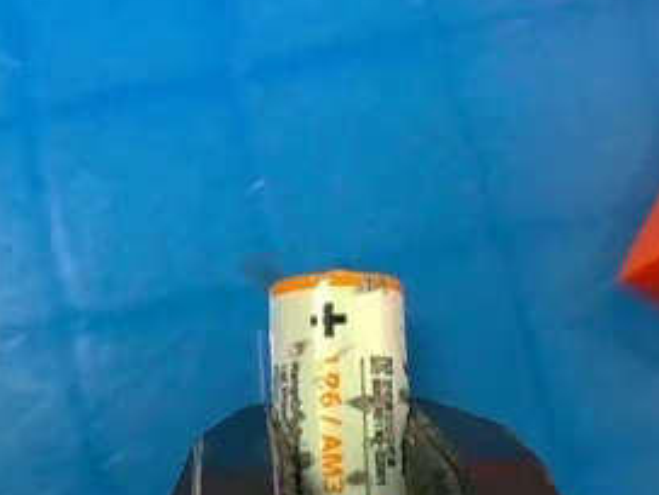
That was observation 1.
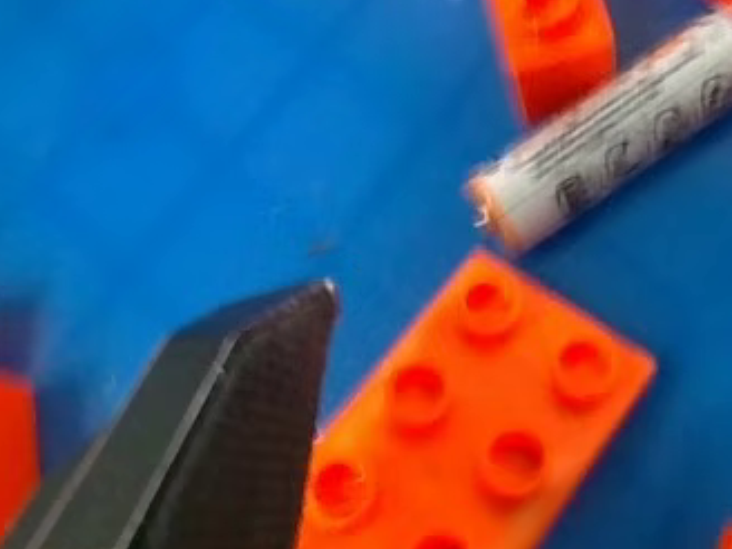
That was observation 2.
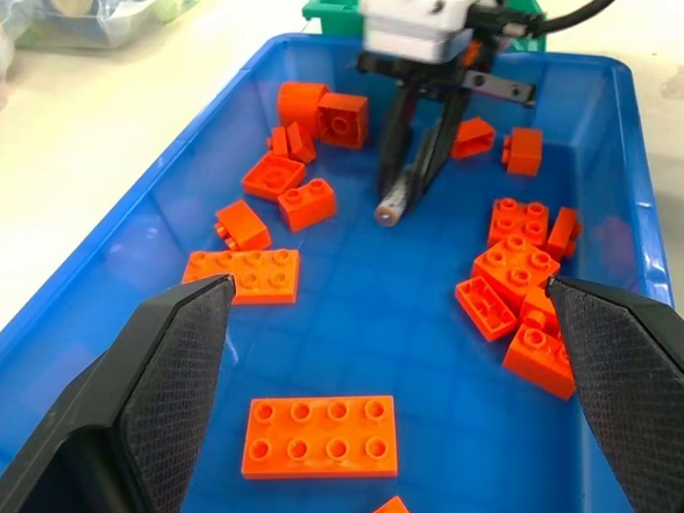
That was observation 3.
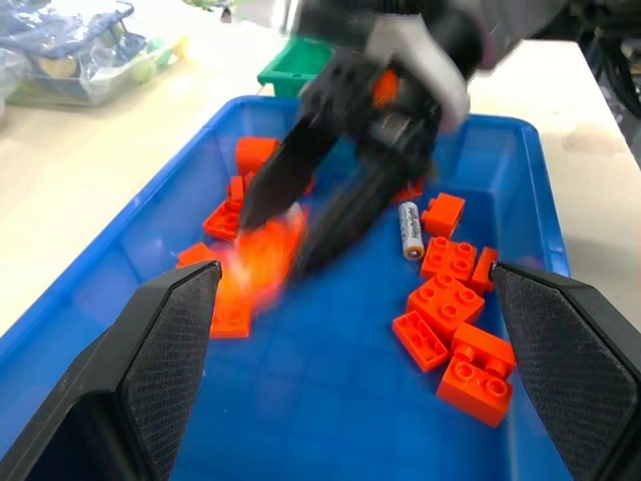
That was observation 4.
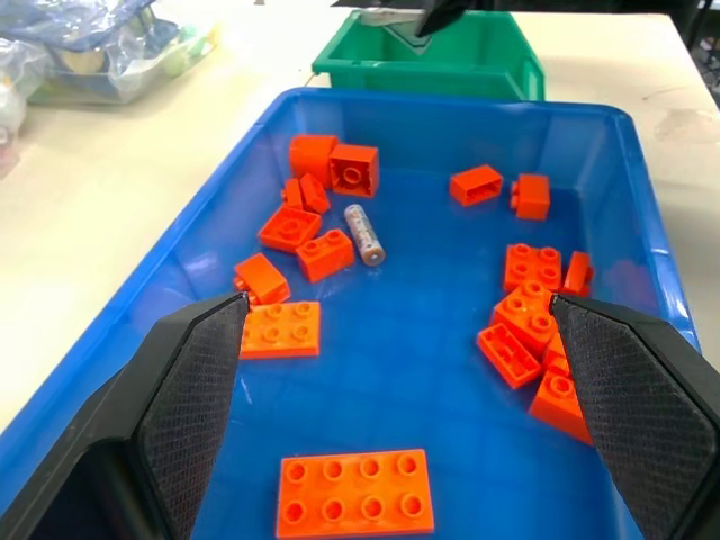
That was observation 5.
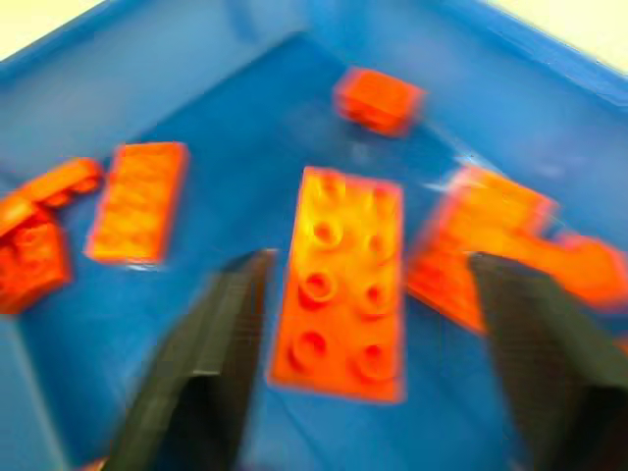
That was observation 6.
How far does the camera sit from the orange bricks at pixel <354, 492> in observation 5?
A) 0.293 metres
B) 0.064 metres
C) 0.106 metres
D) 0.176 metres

D

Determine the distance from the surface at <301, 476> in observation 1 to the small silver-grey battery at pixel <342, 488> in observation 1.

0.004 metres

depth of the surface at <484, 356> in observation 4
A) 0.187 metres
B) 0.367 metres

A

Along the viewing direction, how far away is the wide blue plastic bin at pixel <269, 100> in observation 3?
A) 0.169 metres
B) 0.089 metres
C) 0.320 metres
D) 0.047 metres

C

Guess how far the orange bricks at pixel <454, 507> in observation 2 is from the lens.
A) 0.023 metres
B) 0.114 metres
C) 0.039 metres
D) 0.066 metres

B

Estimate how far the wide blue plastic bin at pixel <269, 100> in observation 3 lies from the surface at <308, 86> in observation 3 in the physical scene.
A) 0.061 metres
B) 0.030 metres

B

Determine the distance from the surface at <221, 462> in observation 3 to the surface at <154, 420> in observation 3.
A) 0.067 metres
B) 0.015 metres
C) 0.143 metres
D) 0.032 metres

C

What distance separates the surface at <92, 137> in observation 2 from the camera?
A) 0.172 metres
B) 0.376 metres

A

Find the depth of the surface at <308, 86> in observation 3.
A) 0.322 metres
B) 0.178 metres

A

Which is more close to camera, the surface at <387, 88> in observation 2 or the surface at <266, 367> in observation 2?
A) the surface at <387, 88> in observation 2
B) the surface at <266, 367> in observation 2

B

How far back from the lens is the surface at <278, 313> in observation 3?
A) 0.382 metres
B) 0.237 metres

B

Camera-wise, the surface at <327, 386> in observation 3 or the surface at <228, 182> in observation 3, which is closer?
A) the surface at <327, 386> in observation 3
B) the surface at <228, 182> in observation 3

A

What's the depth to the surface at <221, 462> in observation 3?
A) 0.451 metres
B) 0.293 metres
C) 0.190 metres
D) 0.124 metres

C

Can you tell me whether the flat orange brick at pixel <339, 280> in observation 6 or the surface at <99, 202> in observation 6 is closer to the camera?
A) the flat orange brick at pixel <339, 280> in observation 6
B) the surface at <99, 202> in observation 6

A

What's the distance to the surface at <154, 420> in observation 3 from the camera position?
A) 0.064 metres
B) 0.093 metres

A

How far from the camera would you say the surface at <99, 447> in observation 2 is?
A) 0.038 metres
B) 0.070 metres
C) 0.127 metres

B

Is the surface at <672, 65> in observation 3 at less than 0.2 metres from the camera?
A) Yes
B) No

B

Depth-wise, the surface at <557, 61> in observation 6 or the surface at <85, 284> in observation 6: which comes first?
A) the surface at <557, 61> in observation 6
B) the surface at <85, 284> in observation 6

A

